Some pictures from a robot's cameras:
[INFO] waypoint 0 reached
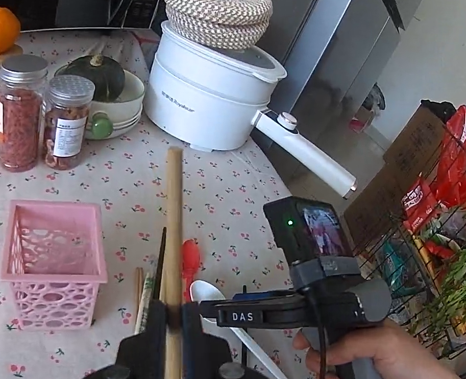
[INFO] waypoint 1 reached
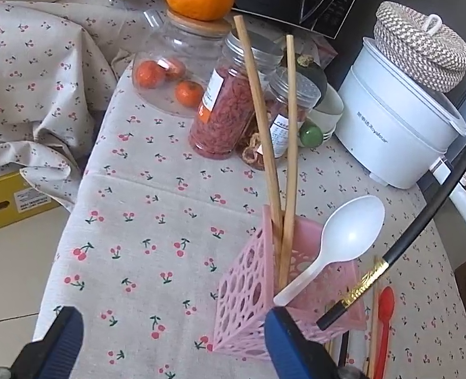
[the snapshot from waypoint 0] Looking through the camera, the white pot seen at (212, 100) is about 48.8 cm away.
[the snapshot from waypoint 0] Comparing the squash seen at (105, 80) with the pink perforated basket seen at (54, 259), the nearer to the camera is the pink perforated basket.
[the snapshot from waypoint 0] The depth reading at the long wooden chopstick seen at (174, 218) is 15.3 cm.
